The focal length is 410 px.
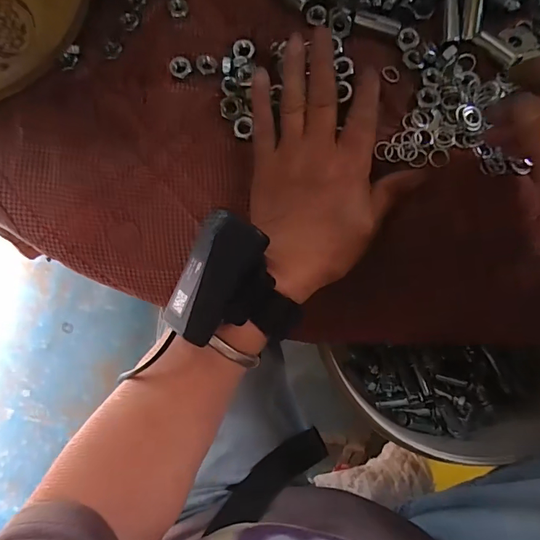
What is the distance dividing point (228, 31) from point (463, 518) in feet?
1.438

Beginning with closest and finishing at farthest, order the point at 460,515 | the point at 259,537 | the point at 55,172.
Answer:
the point at 259,537 → the point at 55,172 → the point at 460,515

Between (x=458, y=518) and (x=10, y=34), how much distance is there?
20.74 inches

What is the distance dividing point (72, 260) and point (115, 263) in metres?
0.032

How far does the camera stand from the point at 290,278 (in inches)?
9.82

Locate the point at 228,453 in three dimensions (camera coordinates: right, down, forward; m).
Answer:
(-0.036, 0.158, 0.357)

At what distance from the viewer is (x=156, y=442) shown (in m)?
0.247

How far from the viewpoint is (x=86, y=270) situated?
31.5 cm

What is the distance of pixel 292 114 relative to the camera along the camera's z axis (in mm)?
276

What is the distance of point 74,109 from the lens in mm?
309

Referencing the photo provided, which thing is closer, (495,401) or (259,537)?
(259,537)

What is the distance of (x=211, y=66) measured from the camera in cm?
30.8

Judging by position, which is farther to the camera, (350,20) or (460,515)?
(460,515)

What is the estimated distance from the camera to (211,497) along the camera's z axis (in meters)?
0.349

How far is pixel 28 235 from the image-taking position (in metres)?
0.306

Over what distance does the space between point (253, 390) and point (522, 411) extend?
12.45 inches

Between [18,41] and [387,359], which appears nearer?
[18,41]

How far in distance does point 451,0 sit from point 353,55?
0.077 meters

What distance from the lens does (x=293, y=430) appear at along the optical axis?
1.355ft

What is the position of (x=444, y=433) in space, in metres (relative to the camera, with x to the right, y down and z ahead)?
(0.197, 0.185, 0.467)

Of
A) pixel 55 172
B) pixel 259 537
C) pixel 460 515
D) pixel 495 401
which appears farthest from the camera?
pixel 495 401

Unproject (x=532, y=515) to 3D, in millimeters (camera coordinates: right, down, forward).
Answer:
(207, 193, 327)

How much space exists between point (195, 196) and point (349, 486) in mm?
366
